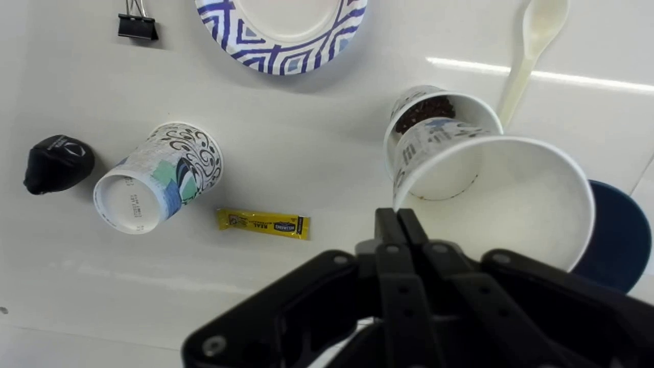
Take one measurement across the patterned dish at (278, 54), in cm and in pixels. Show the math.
Actual span ≈ 12.2 cm
Opposite edges: (212, 37), (351, 37)
Apparent span = 351 − 212 = 139 px
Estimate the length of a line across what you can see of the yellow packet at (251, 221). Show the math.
Actual span ≈ 11.1 cm
Opposite edges: (217, 217), (309, 228)
Apparent span = √((309 − 217)² + (228 − 217)²) = 93 px
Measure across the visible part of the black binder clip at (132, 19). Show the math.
Actual span ≈ 3.4 cm
Opposite edges: (119, 19), (154, 20)
Apparent span = √((154 − 119)² + (20 − 19)²) = 35 px
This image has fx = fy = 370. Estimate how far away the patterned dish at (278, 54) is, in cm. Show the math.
Depth = focal length × actual span / apparent span = 370 × 12.2 / 139 = 32.5 cm
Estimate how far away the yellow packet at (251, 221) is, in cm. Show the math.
Depth = focal length × actual span / apparent span = 370 × 11.1 / 93 = 44.2 cm
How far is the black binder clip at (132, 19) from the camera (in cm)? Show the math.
Depth = focal length × actual span / apparent span = 370 × 3.4 / 35 = 35.9 cm
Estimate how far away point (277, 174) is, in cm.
42.4
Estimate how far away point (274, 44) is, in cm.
35.6
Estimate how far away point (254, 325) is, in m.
0.091
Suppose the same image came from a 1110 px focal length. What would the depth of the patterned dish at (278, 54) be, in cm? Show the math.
Depth = focal length × actual span / apparent span = 1110 × 12.2 / 139 = 97.4 cm
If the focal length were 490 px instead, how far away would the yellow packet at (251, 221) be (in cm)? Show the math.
Depth = focal length × actual span / apparent span = 490 × 11.1 / 93 = 58.5 cm
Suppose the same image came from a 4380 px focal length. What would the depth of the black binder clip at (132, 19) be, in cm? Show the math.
Depth = focal length × actual span / apparent span = 4380 × 3.4 / 35 = 425.5 cm
